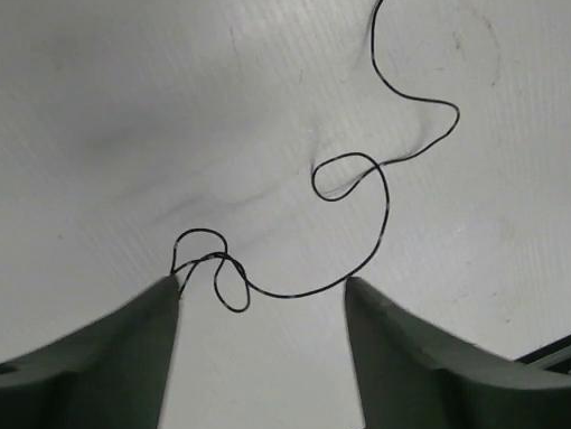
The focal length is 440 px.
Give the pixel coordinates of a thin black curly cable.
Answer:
(384, 188)

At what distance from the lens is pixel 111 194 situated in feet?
0.698

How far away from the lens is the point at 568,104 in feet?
0.790

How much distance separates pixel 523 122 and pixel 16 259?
0.275m

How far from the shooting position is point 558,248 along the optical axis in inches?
11.11

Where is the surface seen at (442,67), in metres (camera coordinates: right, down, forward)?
(0.076, -0.071, 0.219)

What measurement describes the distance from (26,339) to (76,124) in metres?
0.129

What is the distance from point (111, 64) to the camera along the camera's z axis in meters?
0.189

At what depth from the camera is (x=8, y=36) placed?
17.8cm

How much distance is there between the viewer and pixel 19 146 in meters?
0.195

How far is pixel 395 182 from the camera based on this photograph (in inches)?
9.45

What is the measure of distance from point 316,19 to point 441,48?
0.063m

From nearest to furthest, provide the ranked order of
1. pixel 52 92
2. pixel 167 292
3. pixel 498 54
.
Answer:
pixel 167 292 → pixel 52 92 → pixel 498 54

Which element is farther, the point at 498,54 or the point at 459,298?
the point at 459,298

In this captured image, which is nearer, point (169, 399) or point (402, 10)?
point (402, 10)

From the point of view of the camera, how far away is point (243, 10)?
0.191 meters

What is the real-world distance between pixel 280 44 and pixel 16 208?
148mm

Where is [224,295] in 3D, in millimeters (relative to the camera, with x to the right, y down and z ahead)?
(-35, 46, 249)
